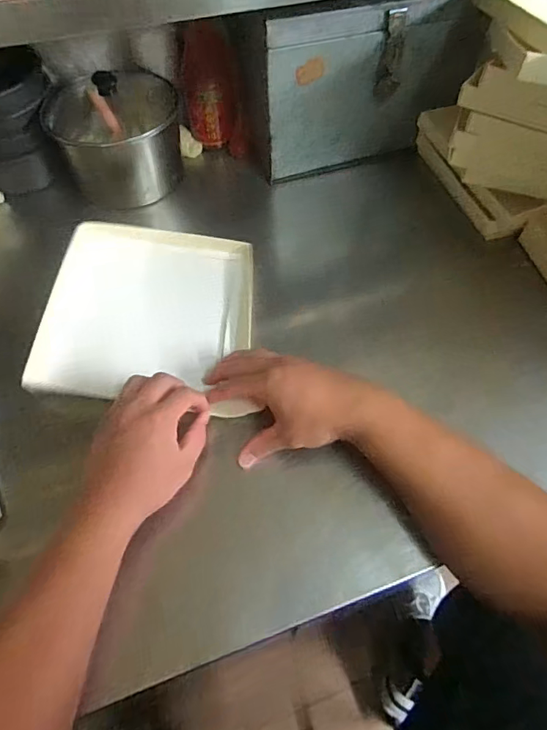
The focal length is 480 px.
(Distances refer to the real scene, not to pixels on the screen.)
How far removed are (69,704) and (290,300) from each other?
0.668 m

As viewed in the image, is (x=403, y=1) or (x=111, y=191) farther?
(x=111, y=191)

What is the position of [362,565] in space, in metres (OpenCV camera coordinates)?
(0.082, 0.176, 0.478)

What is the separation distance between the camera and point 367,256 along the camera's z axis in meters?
0.870

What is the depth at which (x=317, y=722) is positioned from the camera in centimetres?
108.1

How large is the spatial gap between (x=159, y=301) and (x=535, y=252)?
0.499 m

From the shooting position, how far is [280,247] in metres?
0.914

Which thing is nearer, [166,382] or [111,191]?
[166,382]

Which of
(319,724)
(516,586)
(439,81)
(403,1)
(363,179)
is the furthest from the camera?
(319,724)

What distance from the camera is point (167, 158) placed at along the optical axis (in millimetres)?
679

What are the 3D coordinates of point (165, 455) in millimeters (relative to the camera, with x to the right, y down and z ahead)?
(-98, 75, 453)

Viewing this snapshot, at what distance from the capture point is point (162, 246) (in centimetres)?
58.2

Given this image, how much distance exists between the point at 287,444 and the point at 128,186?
46.3 cm

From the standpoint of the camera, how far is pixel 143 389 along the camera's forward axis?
1.535 ft

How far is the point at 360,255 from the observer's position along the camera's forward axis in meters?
0.876

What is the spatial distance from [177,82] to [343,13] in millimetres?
287

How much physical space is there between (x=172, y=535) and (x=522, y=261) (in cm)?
56.3

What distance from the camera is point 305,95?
23.30 inches

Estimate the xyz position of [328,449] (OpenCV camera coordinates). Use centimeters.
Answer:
(5.5, 7.7, 49.7)

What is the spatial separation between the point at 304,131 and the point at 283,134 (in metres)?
0.033

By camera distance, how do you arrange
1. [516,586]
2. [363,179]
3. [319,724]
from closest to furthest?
[516,586]
[363,179]
[319,724]

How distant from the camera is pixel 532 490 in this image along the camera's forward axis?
1.390 ft

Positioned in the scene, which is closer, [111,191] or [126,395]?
[126,395]
